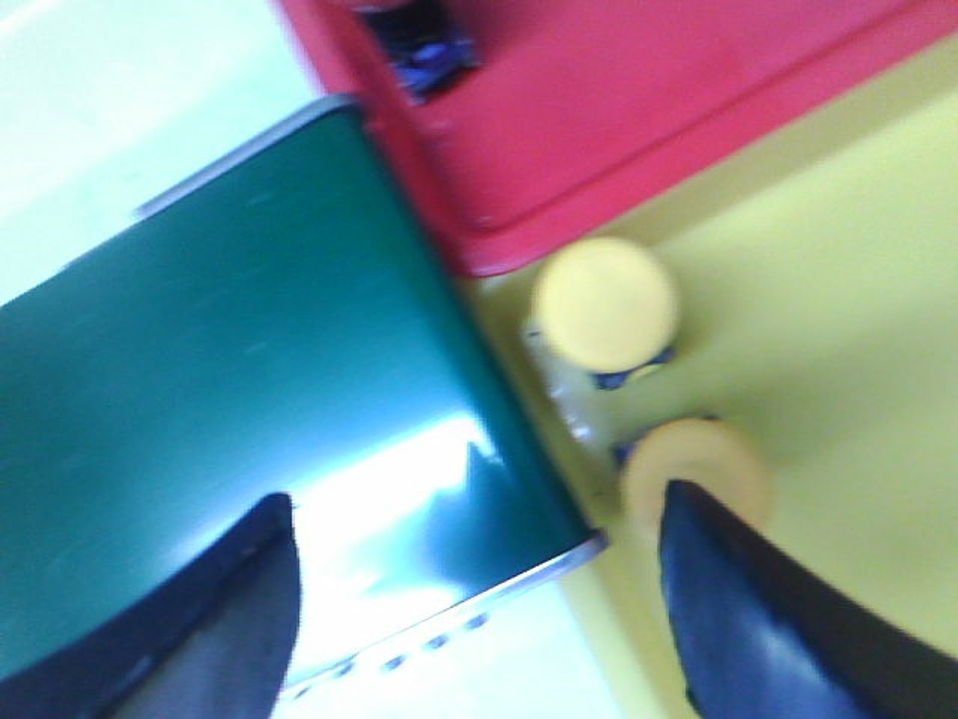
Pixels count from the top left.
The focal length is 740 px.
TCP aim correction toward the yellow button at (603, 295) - right: 1.3 in, then up: 0.5 in
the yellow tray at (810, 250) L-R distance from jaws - right: 4.6 in
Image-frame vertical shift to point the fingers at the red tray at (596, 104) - up
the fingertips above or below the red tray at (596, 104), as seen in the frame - below
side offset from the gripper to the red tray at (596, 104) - right: 1.7 in
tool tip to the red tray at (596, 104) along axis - 7.8 in
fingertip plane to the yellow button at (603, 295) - 3.8 in
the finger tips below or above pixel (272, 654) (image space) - above
